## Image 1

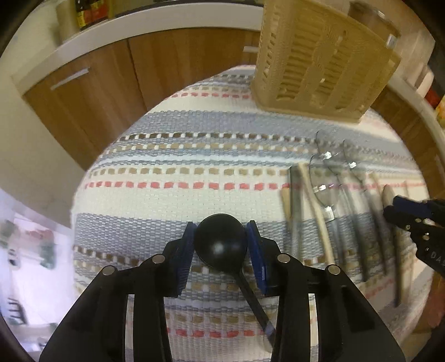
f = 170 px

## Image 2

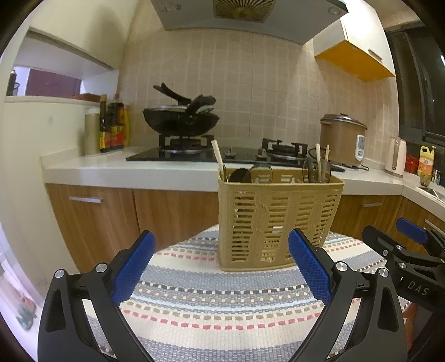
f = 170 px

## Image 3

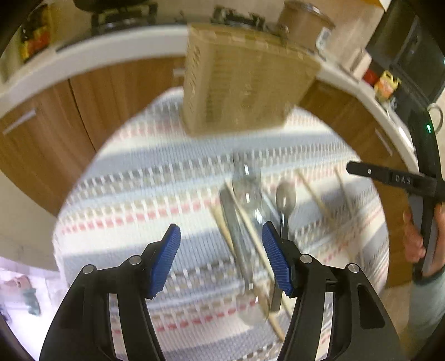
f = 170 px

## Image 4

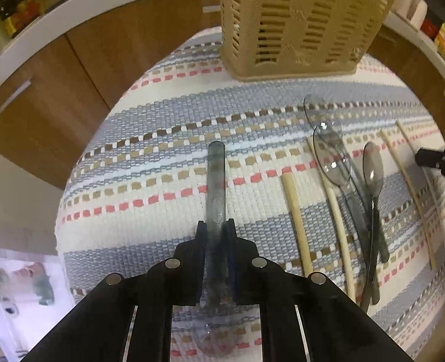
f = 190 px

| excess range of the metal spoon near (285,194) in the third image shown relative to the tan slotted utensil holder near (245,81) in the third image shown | 0.055 m. |
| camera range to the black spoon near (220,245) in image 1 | 0.102 m. |
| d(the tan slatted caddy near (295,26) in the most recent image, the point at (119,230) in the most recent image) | 0.220 m. |
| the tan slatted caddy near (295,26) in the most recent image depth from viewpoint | 0.112 m. |
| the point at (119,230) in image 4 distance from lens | 0.129 m. |
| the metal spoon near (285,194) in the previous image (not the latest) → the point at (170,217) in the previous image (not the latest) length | 0.153 m. |
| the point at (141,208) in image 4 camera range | 0.135 m. |
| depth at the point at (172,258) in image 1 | 0.075 m. |
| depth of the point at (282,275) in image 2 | 0.228 m. |
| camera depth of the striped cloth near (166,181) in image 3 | 0.197 m. |
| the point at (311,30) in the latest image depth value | 0.116 m. |
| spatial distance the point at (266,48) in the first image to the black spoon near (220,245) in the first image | 0.188 m. |
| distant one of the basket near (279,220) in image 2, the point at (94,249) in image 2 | The point at (94,249) in image 2. |
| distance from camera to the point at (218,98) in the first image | 0.194 m. |
